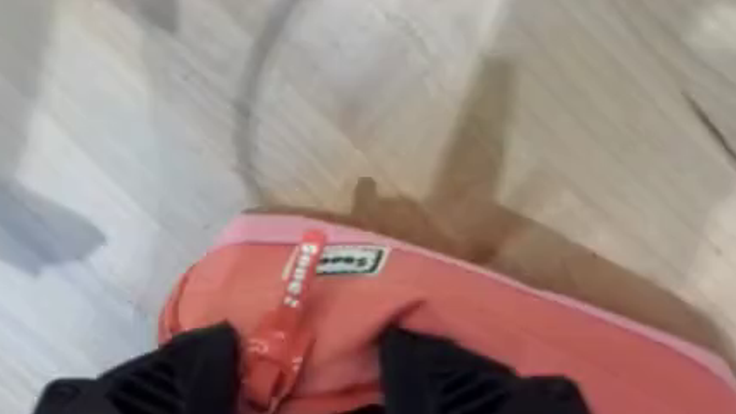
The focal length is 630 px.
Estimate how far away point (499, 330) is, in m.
0.21
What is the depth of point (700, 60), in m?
0.20
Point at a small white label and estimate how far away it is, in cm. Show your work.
Location: (348, 258)
Edges: (320, 260), (386, 260)
Size in pixels = 386 - 320 = 66 px
Physical size ≈ 2.4 cm
Depth = focal length × physical size / size in pixels = 630 × 2.4 / 66 = 22.9 cm
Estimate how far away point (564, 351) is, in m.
0.21
